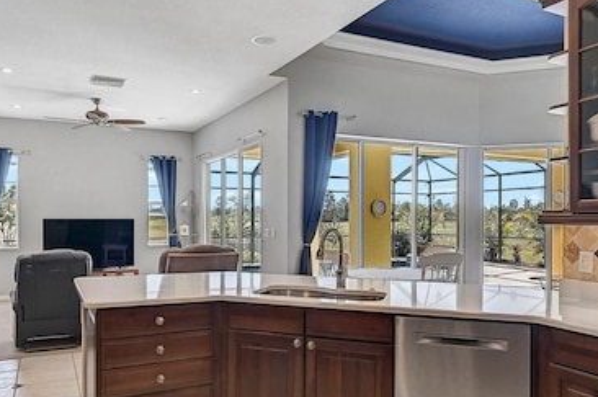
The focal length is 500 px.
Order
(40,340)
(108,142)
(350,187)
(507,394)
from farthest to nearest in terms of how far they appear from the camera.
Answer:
(108,142) → (350,187) → (40,340) → (507,394)

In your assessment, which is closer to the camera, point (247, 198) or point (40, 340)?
point (40, 340)

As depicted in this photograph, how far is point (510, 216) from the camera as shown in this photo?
21.2 feet

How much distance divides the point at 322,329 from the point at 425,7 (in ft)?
12.0

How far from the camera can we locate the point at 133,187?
28.7 ft

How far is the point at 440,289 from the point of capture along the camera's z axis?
2.98 m

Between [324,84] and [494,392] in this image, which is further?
[324,84]

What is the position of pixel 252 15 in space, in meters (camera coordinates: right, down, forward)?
(-0.37, -1.40, 3.89)

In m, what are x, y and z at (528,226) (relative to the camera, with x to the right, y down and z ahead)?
(2.82, 0.36, 6.33)

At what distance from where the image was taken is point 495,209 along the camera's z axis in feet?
21.4

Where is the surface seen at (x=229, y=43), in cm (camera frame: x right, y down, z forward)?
(-63, -137, 449)

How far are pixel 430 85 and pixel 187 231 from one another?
16.1ft

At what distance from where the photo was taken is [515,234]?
641 cm

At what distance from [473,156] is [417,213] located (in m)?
1.05

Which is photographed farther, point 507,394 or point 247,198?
point 247,198

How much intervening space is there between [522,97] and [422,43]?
152 cm

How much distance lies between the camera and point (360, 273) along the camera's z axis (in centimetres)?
570

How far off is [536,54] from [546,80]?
1.11 feet

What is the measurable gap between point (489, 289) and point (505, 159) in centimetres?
410

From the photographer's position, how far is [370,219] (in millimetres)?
6191

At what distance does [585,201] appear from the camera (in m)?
2.45

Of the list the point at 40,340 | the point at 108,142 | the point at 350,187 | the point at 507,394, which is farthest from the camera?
the point at 108,142

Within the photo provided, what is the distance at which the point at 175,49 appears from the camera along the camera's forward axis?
4665 millimetres
